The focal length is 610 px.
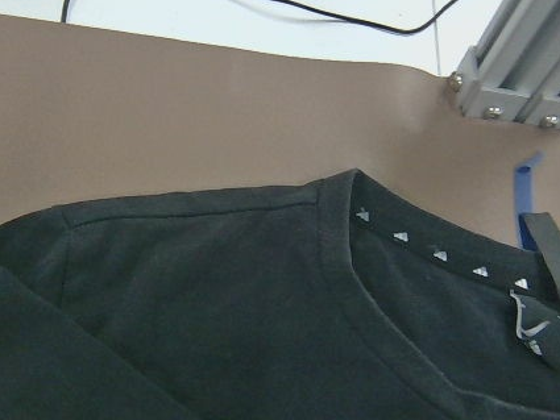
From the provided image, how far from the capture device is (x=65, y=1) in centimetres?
49.9

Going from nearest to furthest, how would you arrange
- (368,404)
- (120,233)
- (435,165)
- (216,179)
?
(368,404)
(120,233)
(216,179)
(435,165)

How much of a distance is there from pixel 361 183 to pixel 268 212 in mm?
51

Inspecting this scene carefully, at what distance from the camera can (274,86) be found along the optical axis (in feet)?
1.12

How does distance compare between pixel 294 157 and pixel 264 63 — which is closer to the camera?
pixel 294 157

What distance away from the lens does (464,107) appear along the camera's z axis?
343 millimetres

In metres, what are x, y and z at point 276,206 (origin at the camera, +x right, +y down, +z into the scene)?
(-0.002, -0.002, 0.294)

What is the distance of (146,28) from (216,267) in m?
0.30

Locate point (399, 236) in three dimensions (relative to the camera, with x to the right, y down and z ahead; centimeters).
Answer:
(5.8, 1.3, 29.9)

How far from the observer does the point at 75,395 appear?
9.20 inches

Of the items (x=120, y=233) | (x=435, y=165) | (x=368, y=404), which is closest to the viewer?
(x=368, y=404)

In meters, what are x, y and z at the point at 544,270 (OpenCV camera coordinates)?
(0.128, 0.029, 0.301)

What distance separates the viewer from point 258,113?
331 millimetres

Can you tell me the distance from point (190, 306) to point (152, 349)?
0.03m

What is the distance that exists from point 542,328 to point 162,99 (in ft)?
0.71

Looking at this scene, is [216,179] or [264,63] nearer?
[216,179]

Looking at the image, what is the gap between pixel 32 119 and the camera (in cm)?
30.8

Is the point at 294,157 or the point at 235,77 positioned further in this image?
the point at 235,77

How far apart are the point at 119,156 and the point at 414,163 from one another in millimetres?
153

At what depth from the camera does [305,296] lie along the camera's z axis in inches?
10.73

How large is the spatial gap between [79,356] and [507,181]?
0.759 feet

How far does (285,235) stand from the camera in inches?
11.29

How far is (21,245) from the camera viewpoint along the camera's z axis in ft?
0.86
